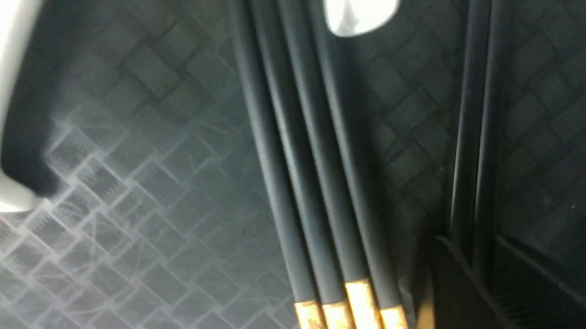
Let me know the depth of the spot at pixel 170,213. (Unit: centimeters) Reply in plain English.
The spot at pixel 170,213 has a depth from the camera of 12.7 cm.

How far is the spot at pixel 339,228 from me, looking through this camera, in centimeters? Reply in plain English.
From the viewpoint of this photo, the spot at pixel 339,228 is 12.1 cm away.

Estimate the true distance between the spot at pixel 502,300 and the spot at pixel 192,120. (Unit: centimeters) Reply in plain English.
As the crow flies, the spot at pixel 502,300 to the spot at pixel 192,120 is 9.7 cm.

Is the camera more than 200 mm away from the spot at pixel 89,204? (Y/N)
N

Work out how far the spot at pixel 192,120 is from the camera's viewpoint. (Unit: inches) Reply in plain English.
Looking through the camera, the spot at pixel 192,120 is about 4.8 in away.

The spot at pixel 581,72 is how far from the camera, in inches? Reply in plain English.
The estimated depth of the spot at pixel 581,72 from the camera is 4.9 in.

